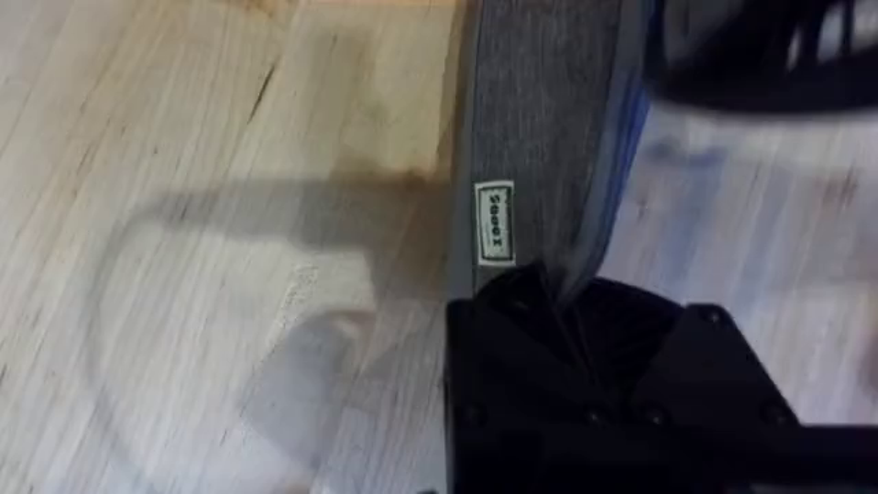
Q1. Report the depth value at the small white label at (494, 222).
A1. 21 cm from the camera.

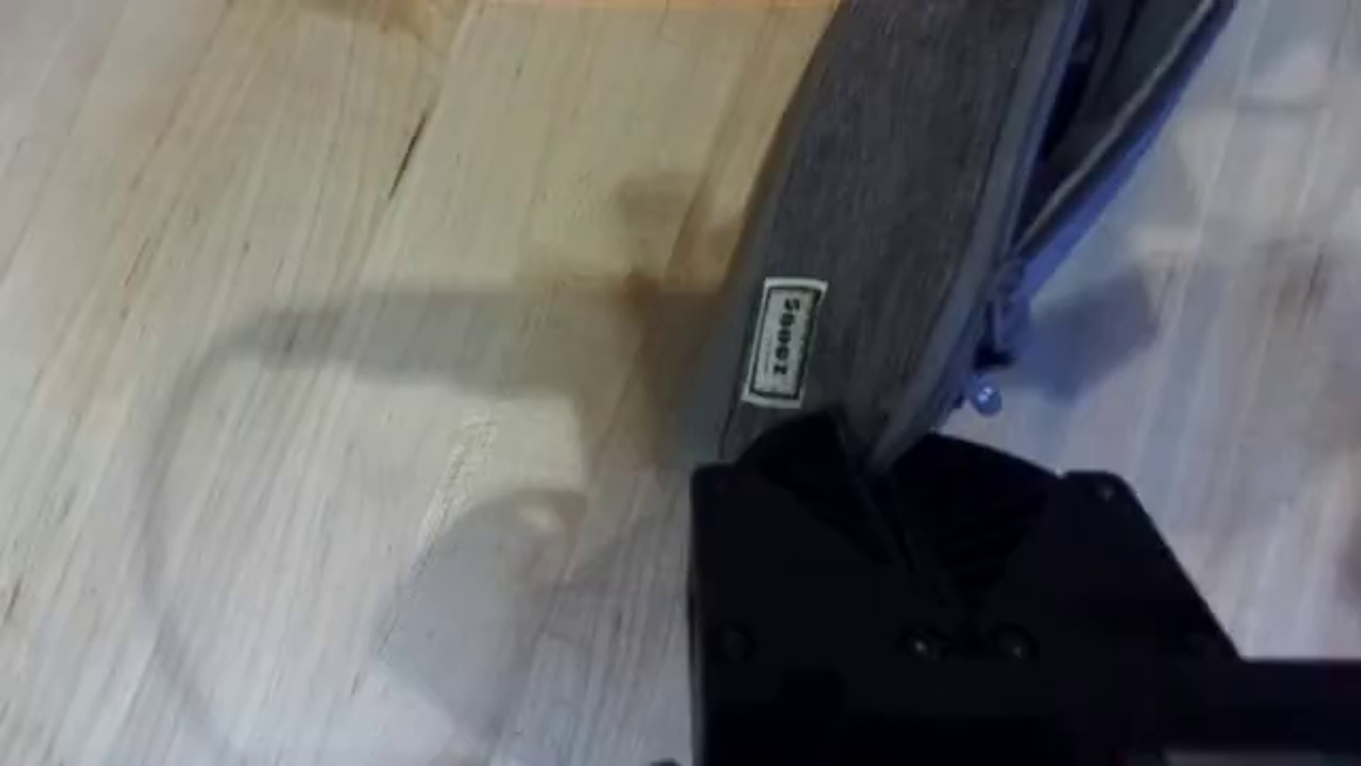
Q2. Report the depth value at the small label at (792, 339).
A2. 20 cm from the camera.

